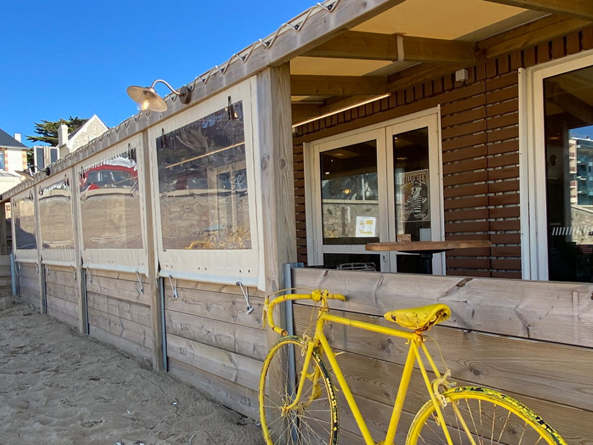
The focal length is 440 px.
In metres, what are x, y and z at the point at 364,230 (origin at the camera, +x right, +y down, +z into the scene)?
(0.72, 0.09, 4.62)

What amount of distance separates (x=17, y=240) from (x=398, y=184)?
8190 mm

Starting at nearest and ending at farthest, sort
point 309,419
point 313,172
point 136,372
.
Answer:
point 309,419, point 136,372, point 313,172

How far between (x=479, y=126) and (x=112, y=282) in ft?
13.3

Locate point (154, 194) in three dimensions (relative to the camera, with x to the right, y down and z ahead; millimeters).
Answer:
(-1253, -243, 3816)

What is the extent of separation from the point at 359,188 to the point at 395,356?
2898 millimetres

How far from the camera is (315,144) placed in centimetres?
519

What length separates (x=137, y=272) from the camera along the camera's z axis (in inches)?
164

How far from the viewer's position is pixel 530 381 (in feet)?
4.89

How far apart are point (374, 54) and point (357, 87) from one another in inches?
43.5

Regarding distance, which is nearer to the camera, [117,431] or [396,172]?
[117,431]

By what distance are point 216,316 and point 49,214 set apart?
4908 mm

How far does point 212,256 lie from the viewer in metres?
3.14

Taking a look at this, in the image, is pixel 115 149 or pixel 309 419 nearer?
pixel 309 419

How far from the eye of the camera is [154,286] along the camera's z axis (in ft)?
12.9

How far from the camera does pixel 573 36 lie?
9.63 ft

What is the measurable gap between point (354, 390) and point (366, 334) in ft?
1.05

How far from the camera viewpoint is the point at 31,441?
2721mm

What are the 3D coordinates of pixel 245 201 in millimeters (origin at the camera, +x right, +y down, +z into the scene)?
(-333, -139, 2831)

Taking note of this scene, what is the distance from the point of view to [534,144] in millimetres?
3203

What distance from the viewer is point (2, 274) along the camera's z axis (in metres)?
9.17

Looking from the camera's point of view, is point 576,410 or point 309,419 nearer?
point 576,410

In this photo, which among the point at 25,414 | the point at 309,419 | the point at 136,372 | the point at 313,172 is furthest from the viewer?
the point at 313,172
